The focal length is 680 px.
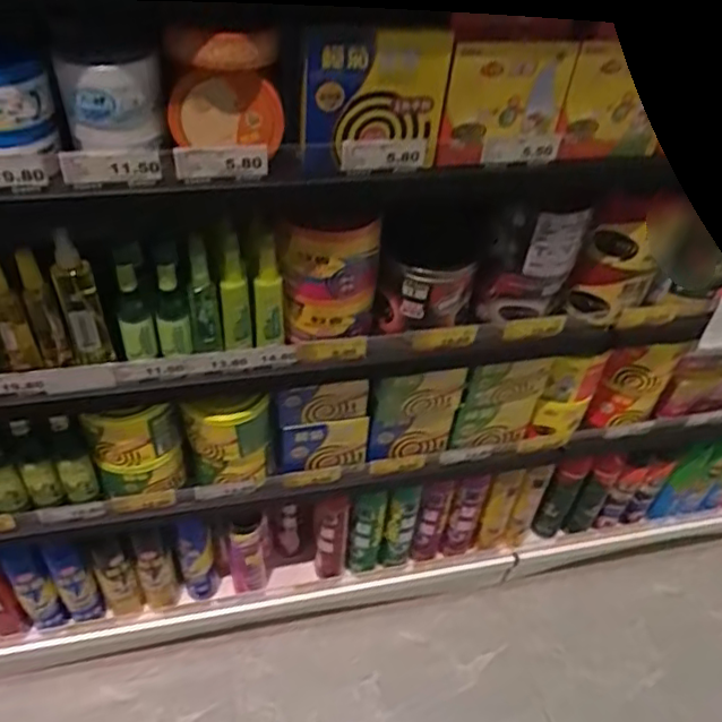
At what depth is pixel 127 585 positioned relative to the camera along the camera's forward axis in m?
1.225

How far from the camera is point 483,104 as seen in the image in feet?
2.459

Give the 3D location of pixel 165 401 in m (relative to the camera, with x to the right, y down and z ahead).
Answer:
(-0.269, 0.055, 0.933)

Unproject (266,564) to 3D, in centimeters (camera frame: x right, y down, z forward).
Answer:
(-19.2, 41.2, 137.3)

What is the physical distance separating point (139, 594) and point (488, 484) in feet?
2.252

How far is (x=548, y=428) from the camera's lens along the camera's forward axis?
1.210m

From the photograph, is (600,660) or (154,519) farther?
(600,660)

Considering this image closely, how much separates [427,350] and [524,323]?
0.154 meters

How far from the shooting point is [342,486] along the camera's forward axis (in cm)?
113.9

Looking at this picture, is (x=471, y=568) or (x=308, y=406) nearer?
(x=308, y=406)

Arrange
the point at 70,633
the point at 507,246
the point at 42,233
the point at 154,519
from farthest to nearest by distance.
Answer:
the point at 70,633 → the point at 154,519 → the point at 507,246 → the point at 42,233

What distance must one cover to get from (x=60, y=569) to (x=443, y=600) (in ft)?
2.708

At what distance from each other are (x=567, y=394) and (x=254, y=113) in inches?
28.77

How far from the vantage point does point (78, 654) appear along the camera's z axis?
131.2 centimetres

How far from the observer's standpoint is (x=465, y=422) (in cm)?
112.7

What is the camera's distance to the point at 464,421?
3.693 feet

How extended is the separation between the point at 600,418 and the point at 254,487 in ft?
2.136

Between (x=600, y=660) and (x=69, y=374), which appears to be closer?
(x=69, y=374)

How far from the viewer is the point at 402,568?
1.428 meters

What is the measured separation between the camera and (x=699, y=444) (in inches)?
55.72

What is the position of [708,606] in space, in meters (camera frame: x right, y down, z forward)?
(0.824, 0.580, 1.603)

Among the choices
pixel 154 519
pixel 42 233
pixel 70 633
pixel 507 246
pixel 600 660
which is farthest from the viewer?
pixel 600 660

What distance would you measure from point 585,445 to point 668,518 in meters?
0.494
